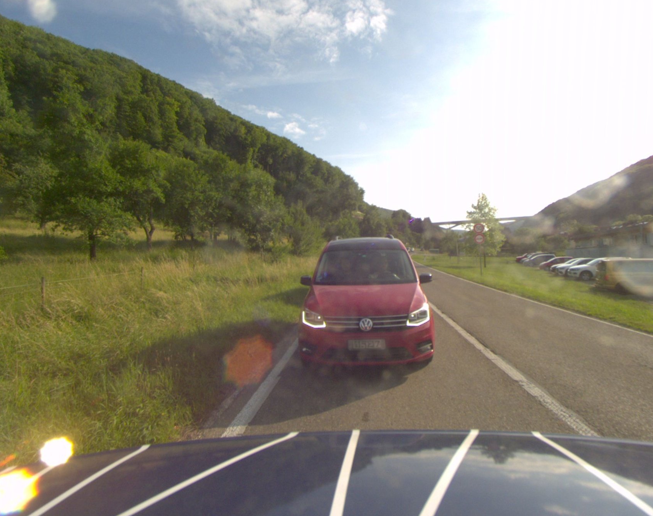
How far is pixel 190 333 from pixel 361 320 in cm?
473

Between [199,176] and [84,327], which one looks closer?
[84,327]

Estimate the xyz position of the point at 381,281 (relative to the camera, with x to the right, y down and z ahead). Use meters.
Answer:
(0.97, 0.41, 6.01)

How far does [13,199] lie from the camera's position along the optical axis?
32.4m

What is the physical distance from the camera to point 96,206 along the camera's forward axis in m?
19.0

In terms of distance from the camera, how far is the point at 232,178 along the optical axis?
28.4 meters

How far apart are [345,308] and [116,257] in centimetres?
2065

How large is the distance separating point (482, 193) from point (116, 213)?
32.5 metres

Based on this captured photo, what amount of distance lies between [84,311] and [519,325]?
965 centimetres

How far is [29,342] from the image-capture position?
19.9 ft

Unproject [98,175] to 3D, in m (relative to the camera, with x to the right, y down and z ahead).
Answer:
(-11.13, -4.09, 18.39)

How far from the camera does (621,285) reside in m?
18.0

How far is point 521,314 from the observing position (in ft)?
27.1

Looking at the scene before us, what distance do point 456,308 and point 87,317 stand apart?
903cm

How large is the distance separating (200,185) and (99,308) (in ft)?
56.4

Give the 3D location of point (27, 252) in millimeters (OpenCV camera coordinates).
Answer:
(-16160, -312, 20719)

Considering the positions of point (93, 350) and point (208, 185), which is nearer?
point (93, 350)

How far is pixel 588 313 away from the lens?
8.04 meters

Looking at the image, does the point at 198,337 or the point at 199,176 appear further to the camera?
the point at 199,176

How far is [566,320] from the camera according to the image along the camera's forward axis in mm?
7512

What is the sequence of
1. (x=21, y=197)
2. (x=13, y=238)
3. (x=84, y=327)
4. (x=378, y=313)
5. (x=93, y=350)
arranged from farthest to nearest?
(x=21, y=197), (x=13, y=238), (x=84, y=327), (x=93, y=350), (x=378, y=313)

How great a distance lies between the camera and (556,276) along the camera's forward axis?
95.1 feet

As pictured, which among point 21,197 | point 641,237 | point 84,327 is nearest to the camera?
point 84,327
